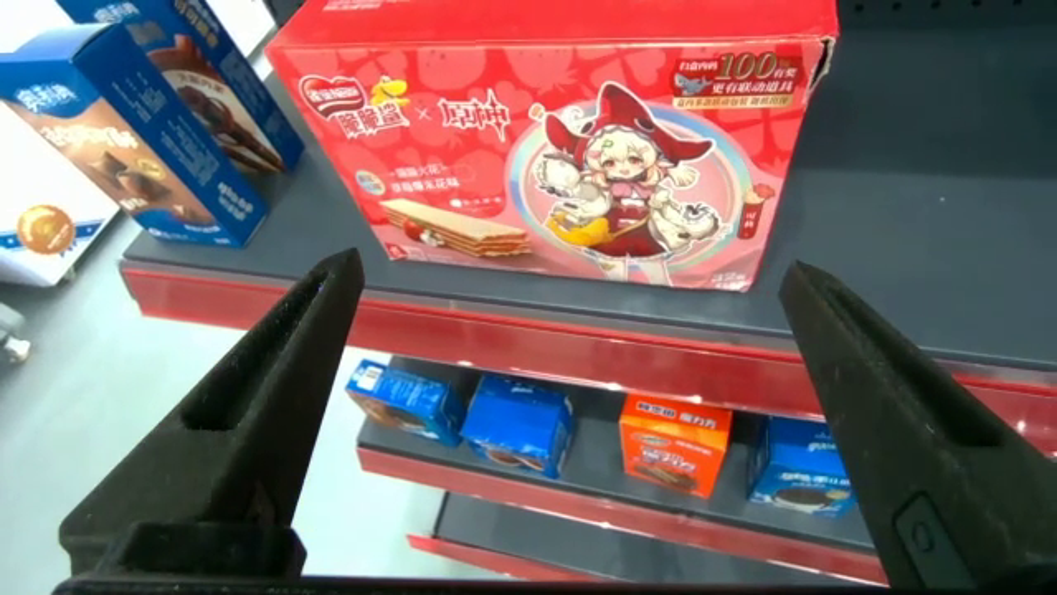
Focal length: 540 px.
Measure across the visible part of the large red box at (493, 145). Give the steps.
Physical span ≈ 22.3 cm
Endpoints: (322, 145), (793, 145)
Apparent span = 793 - 322 = 471 px
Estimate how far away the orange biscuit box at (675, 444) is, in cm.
51.9
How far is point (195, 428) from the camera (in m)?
0.081
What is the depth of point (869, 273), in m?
0.296
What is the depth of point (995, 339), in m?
0.263
